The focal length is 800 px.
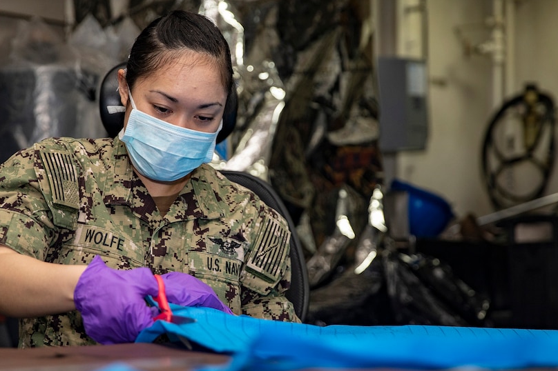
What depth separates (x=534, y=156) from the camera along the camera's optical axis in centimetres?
570

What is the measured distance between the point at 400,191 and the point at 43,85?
65.5 inches

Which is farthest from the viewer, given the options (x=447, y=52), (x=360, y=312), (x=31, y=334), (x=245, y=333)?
(x=447, y=52)

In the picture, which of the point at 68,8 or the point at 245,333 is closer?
the point at 245,333

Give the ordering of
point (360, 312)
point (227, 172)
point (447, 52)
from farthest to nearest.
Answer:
point (447, 52) → point (360, 312) → point (227, 172)

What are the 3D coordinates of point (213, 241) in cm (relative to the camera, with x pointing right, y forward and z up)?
(-13, 154, -11)

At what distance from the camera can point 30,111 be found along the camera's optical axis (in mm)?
2488

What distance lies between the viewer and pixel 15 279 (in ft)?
3.90

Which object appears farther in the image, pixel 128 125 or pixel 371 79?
pixel 371 79

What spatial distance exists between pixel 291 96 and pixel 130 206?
4.82 feet

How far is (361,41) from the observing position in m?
3.04

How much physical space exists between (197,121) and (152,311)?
1.65ft

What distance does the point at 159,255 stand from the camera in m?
1.48

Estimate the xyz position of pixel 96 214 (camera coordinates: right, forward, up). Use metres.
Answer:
(-0.33, 1.45, -0.05)

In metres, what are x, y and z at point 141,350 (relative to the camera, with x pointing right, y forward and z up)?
(-0.16, 0.94, -0.19)

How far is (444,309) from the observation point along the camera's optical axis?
3.12 meters

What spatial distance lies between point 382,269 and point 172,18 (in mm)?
1713

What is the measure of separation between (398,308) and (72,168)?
6.08 ft

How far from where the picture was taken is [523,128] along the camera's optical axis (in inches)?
223

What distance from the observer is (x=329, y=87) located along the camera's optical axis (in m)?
2.97

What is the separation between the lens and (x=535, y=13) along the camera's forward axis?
6011 millimetres

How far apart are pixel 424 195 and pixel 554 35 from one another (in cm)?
255

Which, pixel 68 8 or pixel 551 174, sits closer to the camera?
pixel 68 8
